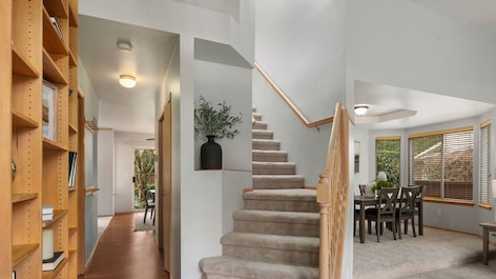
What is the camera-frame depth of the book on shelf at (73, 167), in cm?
217.8
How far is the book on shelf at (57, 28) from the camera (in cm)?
173.7
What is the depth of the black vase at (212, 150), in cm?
317.0
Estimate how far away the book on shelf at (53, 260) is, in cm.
168.1
